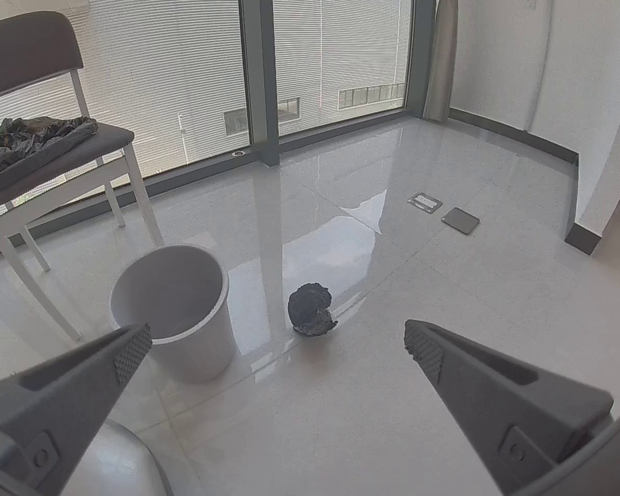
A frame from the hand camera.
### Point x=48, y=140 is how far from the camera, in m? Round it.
About 0.35 m.

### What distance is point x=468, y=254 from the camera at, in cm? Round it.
About 87 cm.

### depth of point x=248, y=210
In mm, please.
About 1007 mm.

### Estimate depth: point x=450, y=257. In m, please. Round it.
About 0.86 m.

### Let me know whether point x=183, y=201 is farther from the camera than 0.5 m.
Yes.

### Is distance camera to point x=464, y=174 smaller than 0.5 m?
No.

